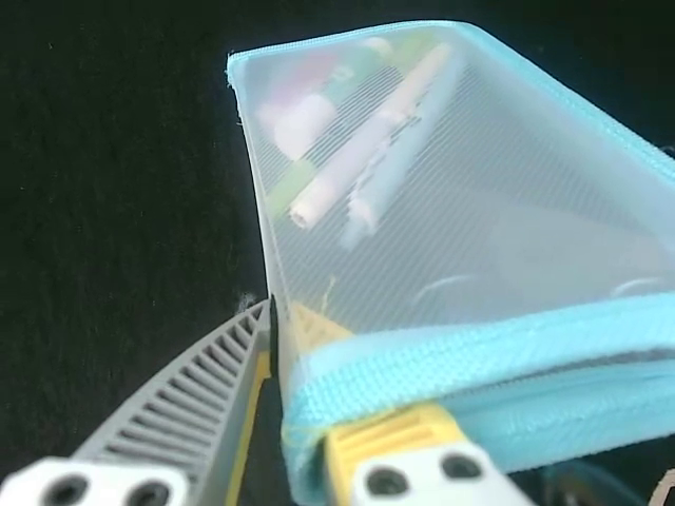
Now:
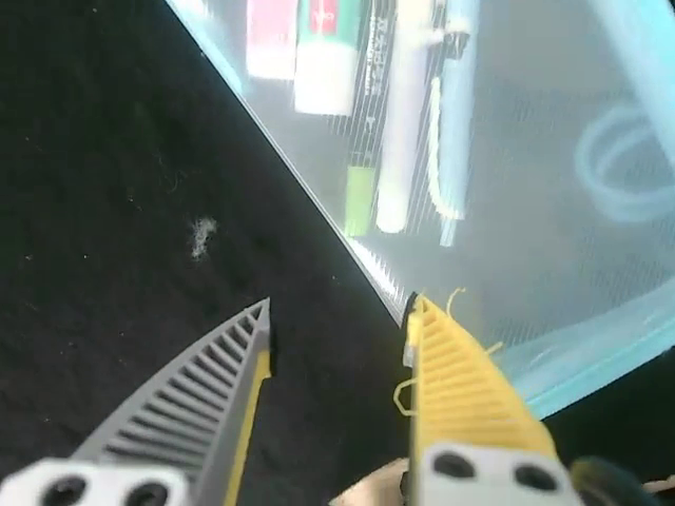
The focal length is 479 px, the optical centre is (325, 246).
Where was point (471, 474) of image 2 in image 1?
on the gripper
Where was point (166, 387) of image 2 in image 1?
on the gripper
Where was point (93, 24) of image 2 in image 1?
[211, 148]
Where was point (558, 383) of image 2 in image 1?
hidden
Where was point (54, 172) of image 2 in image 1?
[150, 235]
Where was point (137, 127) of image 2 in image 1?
[220, 219]
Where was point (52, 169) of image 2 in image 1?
[150, 233]
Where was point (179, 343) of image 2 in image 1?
hidden
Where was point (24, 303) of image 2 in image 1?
[91, 326]
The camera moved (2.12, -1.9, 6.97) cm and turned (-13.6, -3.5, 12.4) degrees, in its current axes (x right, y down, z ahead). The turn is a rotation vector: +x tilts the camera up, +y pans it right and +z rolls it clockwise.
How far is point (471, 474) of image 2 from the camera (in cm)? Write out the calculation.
Same point in image 1: it moves with the camera, so can't triangulate
Depth by eye ~ 7.7 cm
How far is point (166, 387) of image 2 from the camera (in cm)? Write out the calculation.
Same point in image 1: it moves with the camera, so can't triangulate
Depth by eye ~ 9.6 cm
